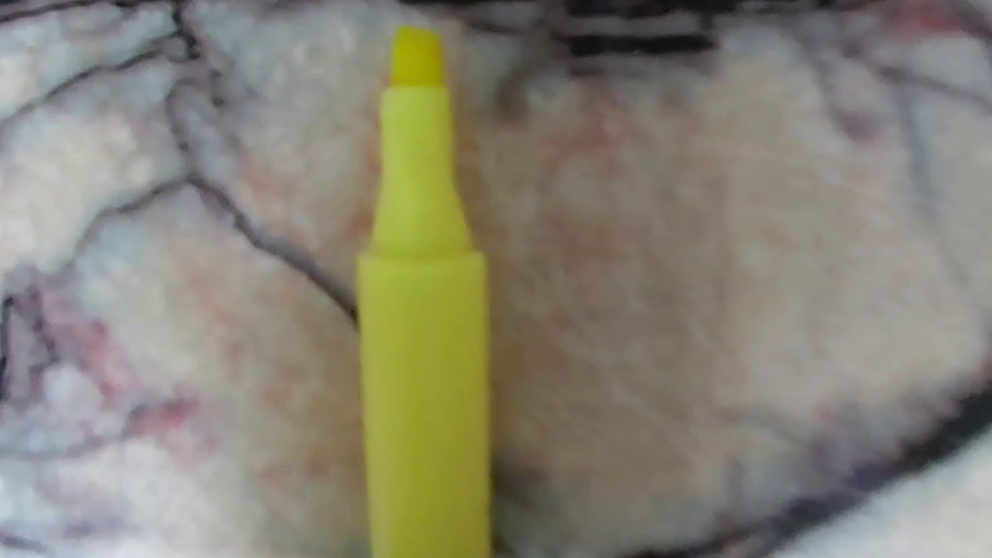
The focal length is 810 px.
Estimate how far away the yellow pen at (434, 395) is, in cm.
9.7
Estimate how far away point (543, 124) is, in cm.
10.1
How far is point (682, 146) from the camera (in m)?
0.101
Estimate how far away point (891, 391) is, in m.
0.103
